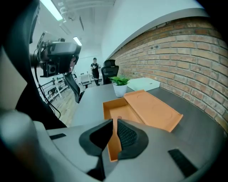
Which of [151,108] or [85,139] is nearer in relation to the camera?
[85,139]

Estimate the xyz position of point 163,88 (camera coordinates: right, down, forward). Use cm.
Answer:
(53.9, -4.3, 46.9)

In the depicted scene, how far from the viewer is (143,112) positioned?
175 mm

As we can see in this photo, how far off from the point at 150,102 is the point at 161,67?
510 mm

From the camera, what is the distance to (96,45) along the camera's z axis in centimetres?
344.2

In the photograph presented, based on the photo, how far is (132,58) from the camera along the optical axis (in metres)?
0.88

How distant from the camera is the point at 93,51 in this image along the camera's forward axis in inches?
141.53

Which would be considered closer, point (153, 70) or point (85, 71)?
point (153, 70)

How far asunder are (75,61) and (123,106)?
0.31 meters

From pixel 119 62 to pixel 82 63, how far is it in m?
3.97

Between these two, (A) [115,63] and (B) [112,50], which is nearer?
(B) [112,50]

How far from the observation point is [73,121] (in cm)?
23.0

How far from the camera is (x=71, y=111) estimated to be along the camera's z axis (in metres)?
1.38

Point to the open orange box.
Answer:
[106,113]

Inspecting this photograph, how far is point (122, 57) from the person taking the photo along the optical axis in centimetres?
120.0

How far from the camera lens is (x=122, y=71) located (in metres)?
1.37

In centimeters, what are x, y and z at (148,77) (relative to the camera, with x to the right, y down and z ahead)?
(46.5, -19.9, 64.9)

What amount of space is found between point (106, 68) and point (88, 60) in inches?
153.73
